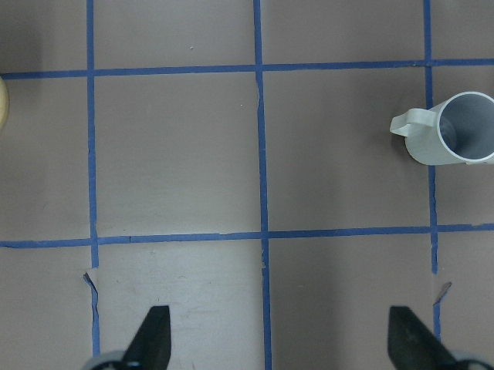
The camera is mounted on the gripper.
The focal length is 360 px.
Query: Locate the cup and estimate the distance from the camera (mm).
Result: x=462, y=134, 486 millimeters
